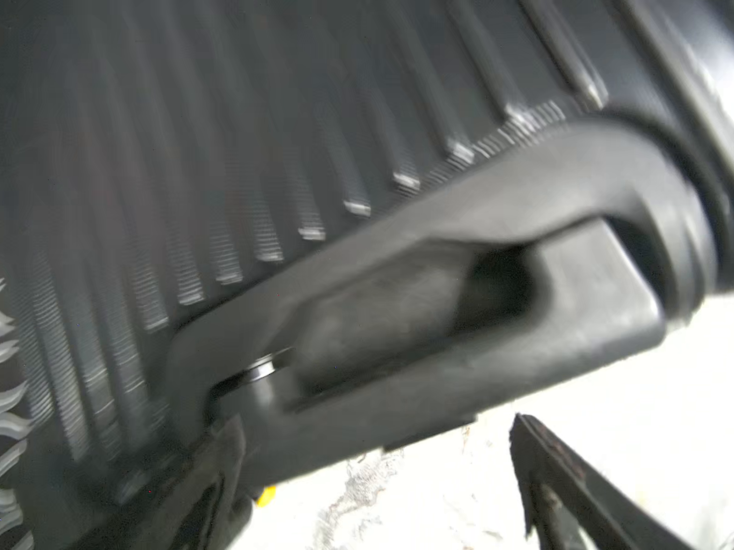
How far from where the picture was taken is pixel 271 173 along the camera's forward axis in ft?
0.41

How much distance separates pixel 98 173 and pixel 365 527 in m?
0.34

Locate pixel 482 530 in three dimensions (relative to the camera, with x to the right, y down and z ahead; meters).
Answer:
(0.105, 0.214, 0.278)

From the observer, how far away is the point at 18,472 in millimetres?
360

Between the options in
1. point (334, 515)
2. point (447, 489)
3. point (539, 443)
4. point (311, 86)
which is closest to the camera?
point (539, 443)

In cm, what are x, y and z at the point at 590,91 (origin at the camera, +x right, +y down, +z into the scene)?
(7.1, -5.4, 9.2)

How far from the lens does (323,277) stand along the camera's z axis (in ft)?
0.38

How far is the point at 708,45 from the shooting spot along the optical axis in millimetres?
86

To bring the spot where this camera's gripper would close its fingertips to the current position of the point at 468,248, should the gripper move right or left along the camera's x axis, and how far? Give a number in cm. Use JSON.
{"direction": "right", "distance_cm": 3.1}

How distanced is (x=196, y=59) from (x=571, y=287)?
179 millimetres

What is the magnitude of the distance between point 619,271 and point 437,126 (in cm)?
7.4

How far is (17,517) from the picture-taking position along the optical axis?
1.164 ft

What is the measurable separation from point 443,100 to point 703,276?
100mm

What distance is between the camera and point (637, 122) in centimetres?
8.9

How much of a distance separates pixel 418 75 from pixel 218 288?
110 millimetres

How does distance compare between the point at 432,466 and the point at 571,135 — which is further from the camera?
the point at 432,466

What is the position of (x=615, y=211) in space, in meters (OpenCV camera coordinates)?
(0.079, -0.019, 0.093)

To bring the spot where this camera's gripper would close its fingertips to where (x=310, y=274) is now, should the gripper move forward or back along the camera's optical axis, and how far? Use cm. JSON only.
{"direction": "forward", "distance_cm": 2.1}

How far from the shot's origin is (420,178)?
0.11 m

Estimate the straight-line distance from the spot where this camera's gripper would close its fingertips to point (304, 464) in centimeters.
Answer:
4.9

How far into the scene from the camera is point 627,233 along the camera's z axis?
9.5cm

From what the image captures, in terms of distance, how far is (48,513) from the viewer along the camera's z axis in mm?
344

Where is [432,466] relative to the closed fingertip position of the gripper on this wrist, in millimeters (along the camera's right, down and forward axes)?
(58, 122, 197)

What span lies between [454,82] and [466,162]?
2.7cm

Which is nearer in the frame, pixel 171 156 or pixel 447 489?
pixel 171 156

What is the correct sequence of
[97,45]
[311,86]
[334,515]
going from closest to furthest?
[311,86] < [97,45] < [334,515]
